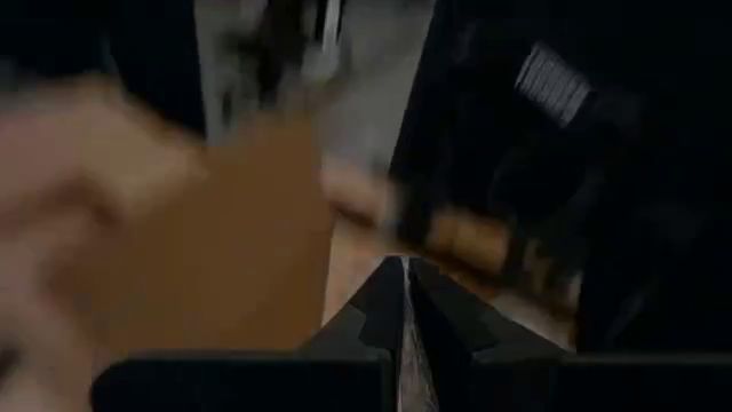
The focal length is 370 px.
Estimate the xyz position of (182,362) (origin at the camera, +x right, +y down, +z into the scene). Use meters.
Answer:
(-0.017, 0.014, 0.034)

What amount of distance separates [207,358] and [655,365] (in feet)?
0.14

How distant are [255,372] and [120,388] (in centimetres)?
1.3

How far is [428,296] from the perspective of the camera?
3.12 inches

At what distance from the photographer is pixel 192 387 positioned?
35 mm

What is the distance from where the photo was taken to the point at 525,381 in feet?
0.14

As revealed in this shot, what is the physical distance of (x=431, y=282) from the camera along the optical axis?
0.09 metres

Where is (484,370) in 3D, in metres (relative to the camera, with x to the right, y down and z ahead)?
(0.017, 0.023, 0.053)

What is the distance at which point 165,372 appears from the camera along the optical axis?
1.35 inches

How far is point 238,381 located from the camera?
0.04 meters

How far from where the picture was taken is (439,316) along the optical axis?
72 mm

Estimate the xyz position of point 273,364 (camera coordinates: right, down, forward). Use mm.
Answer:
(-9, 14, 34)

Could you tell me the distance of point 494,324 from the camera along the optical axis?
66 millimetres

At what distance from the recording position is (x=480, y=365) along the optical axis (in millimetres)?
54
